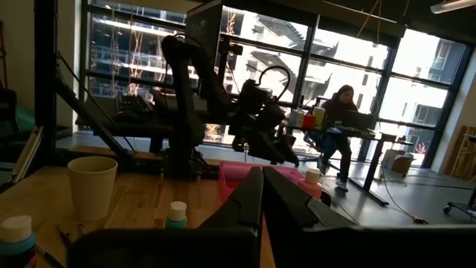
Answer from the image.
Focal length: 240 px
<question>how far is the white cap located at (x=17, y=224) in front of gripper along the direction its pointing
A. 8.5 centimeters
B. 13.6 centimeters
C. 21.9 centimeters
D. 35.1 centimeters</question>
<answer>B</answer>
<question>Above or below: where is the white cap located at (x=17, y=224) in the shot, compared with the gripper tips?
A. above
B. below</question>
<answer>B</answer>
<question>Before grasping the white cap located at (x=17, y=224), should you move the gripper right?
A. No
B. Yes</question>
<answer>A</answer>
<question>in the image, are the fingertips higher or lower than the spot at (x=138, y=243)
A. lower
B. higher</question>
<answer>B</answer>
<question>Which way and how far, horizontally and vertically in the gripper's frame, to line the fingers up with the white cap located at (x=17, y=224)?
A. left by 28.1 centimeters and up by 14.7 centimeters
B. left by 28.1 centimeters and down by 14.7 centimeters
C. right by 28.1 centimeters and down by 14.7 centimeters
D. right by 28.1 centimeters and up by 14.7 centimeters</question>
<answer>B</answer>
